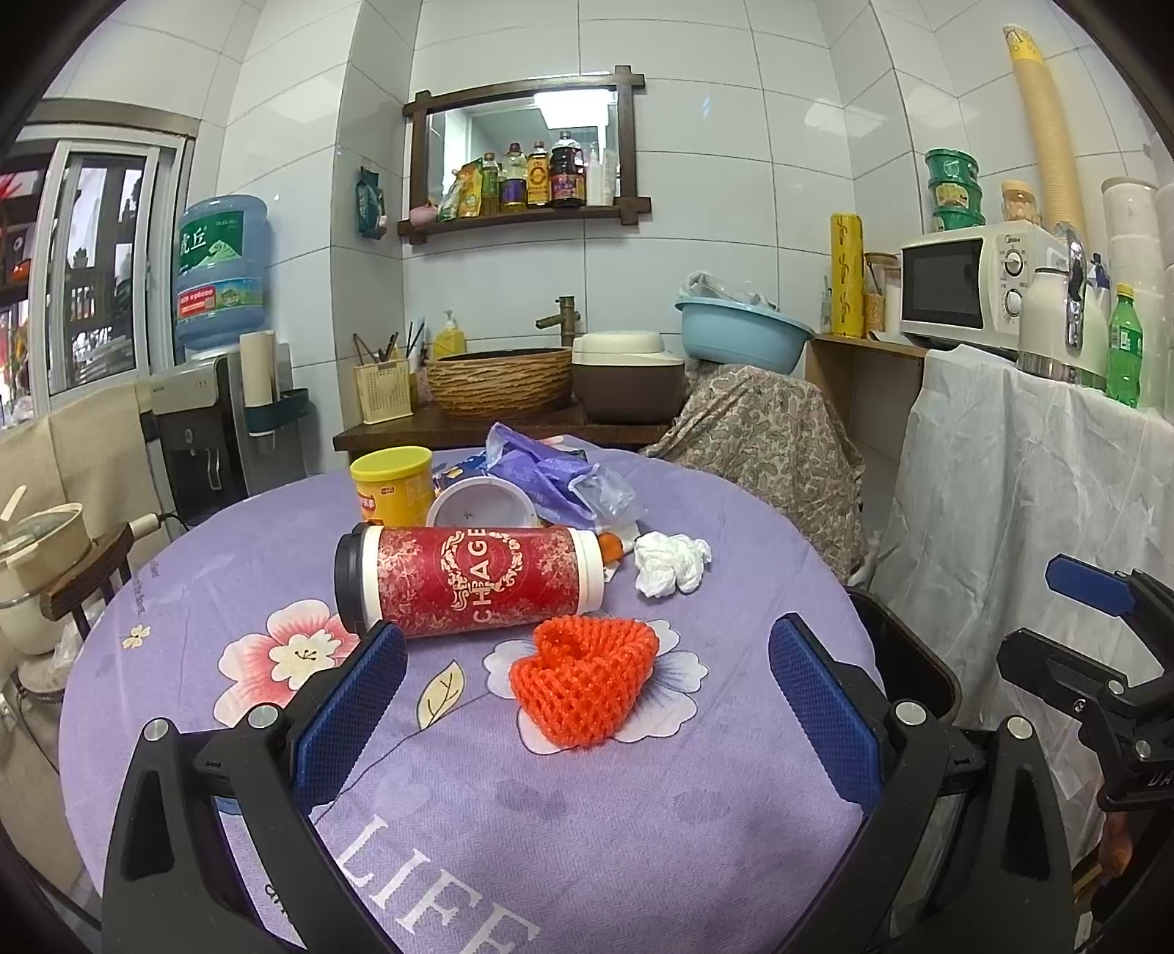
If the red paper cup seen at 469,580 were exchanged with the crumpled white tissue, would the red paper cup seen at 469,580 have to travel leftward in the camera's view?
no

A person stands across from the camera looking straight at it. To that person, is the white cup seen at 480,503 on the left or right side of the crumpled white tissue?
right

